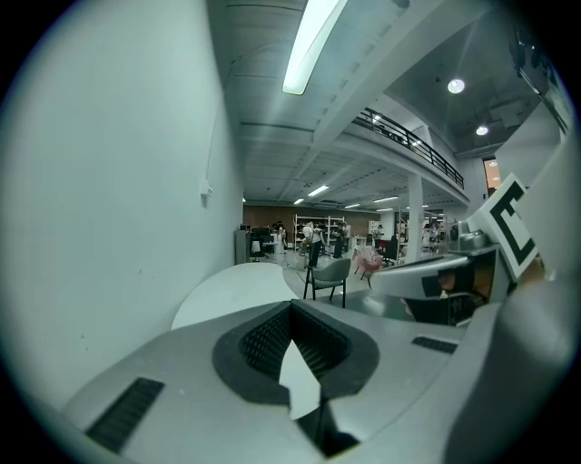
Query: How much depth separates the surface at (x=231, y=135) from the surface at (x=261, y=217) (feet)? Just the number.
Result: 13.0
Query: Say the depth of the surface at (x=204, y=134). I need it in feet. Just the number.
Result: 2.1
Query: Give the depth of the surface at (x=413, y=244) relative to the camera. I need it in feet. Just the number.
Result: 8.2
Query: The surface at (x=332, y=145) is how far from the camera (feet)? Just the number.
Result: 6.1
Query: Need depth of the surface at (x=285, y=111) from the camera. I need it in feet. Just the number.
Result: 4.6
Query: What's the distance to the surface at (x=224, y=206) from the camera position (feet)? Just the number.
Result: 4.3
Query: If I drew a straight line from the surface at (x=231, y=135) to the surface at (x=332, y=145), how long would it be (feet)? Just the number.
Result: 4.8
